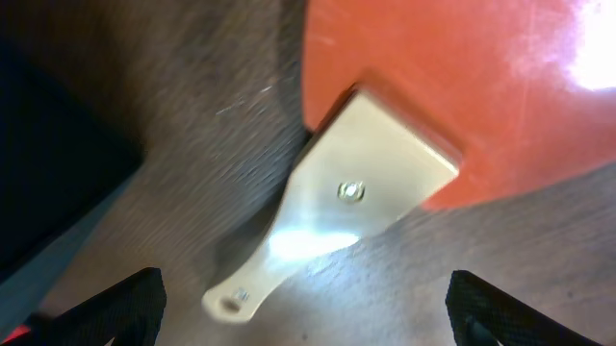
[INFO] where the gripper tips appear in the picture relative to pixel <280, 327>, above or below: Above.
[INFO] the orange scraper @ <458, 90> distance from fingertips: 7.0 centimeters.
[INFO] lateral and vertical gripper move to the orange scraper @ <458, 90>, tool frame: Right 4.0 centimeters; up 5.7 centimeters.
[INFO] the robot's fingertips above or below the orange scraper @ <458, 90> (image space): Below.
